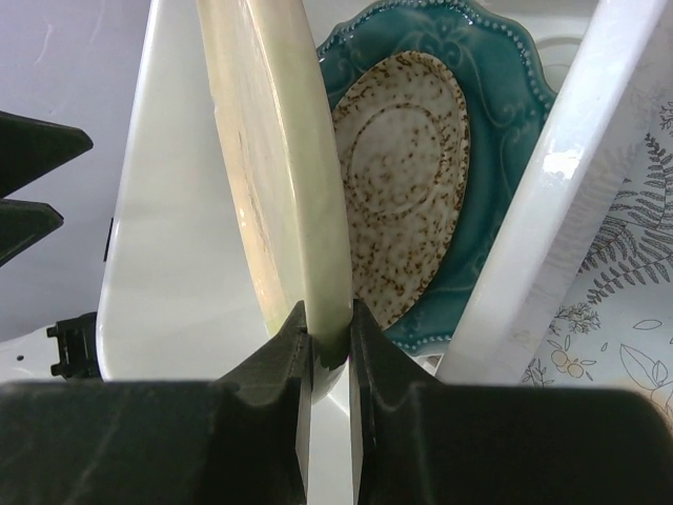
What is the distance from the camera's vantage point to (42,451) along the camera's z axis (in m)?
0.03

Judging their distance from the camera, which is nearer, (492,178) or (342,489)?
(492,178)

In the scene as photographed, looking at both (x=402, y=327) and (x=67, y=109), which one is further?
(x=67, y=109)

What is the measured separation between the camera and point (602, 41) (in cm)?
8.8

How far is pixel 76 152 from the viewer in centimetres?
27.0

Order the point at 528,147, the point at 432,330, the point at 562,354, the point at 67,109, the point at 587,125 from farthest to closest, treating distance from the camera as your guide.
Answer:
the point at 67,109 > the point at 562,354 > the point at 432,330 > the point at 528,147 > the point at 587,125

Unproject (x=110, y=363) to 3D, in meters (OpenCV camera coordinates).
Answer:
(-0.175, 0.082, 0.317)

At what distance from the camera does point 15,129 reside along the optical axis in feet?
0.83

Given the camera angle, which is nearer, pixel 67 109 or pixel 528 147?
pixel 528 147

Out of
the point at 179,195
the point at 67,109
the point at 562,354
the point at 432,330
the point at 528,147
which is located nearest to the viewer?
the point at 528,147

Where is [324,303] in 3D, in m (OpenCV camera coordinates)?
(-0.003, 0.012, 0.107)

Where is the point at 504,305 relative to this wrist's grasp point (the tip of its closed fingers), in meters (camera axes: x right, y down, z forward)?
(0.043, -0.007, -0.046)

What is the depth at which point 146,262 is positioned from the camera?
319mm

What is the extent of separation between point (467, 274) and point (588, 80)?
12.9 centimetres

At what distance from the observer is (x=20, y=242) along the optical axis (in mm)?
196

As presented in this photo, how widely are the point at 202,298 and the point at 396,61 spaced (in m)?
0.25

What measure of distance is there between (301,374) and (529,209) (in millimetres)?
65

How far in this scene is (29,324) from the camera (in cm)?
77.6

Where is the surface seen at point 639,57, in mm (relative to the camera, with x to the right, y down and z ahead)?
(63, -41, 85)

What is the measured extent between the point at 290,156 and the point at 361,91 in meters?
0.17

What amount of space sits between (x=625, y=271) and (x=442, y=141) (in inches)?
4.88

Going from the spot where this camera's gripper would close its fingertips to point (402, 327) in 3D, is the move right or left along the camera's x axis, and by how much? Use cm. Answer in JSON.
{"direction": "right", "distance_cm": 3.8}

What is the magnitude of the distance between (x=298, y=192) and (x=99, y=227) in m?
0.80

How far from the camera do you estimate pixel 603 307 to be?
23.1 centimetres

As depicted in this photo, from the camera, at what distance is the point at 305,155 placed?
9.3cm

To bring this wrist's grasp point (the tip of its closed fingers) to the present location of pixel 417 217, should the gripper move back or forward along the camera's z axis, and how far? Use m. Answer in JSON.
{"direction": "forward", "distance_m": 0.076}

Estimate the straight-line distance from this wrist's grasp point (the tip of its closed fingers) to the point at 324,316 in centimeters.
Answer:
4.0
